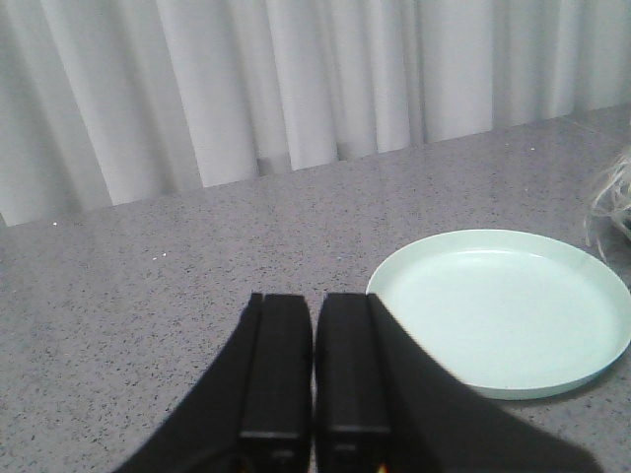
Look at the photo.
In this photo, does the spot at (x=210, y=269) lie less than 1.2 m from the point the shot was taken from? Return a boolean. true
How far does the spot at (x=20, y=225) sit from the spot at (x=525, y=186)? 0.663 m
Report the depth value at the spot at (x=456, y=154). 0.658 m
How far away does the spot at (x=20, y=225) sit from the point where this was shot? 0.682 m
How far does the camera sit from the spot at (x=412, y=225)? 0.508 m
